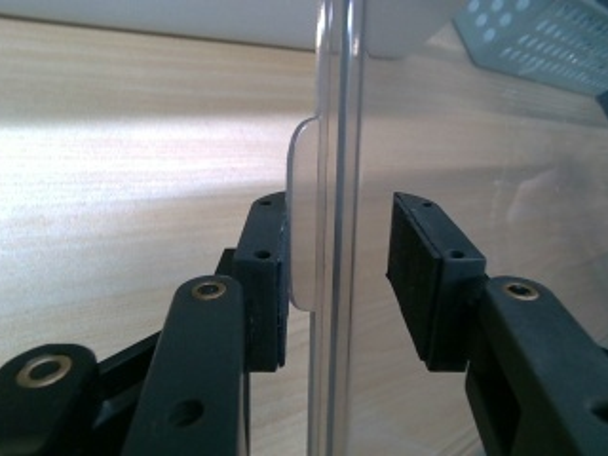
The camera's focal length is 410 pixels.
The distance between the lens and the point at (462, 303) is 8 cm.
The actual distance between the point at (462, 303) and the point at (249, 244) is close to 4 cm.
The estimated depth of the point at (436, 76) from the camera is 15 cm.
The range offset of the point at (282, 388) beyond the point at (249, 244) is 7 cm.
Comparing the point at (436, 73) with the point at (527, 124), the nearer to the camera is the point at (436, 73).
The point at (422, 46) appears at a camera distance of 15 cm.
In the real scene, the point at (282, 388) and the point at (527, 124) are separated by 16 cm, point to point.
